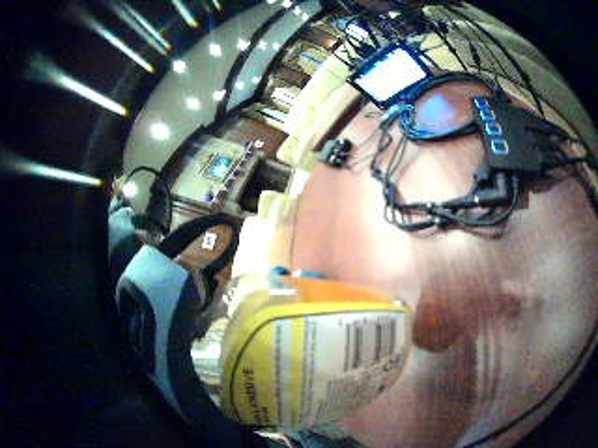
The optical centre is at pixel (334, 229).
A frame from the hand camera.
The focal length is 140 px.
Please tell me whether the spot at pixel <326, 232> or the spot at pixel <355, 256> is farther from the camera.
the spot at pixel <326, 232>

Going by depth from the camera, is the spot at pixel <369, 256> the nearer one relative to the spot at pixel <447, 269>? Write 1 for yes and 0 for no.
0

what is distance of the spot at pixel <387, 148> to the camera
roughly 20.1 cm

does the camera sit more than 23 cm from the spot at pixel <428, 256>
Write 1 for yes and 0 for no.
0

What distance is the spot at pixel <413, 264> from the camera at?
roughly 12.6 cm

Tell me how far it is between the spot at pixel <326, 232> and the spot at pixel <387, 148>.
roughly 20.2 cm

